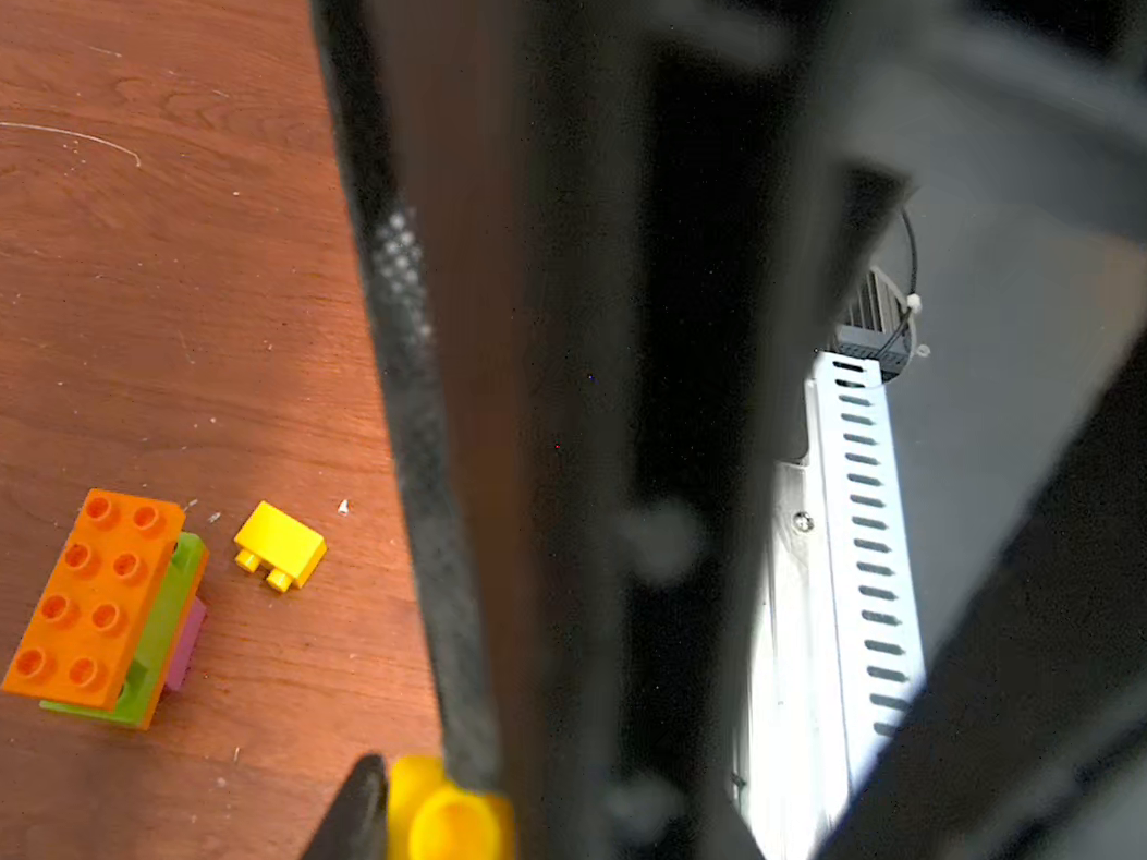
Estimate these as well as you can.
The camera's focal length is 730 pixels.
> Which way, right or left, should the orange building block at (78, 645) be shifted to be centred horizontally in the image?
Right
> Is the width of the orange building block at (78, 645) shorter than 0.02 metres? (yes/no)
No
